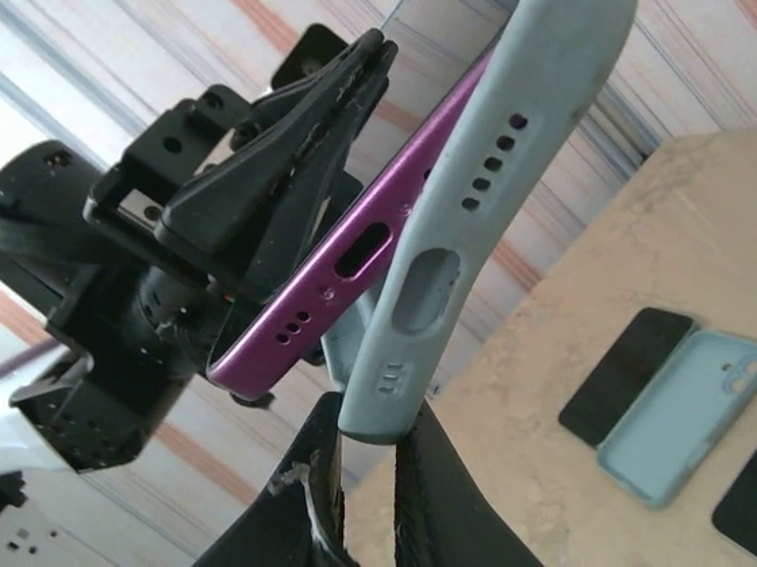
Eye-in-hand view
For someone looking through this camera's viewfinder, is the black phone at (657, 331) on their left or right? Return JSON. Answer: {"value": "right"}
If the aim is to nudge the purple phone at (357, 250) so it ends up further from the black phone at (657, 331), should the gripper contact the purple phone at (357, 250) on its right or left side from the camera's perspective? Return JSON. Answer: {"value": "right"}
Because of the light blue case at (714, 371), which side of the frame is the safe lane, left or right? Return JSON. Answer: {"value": "left"}
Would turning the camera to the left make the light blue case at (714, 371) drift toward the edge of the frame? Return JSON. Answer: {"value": "yes"}
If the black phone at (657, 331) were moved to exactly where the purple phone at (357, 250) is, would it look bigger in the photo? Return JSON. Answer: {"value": "yes"}
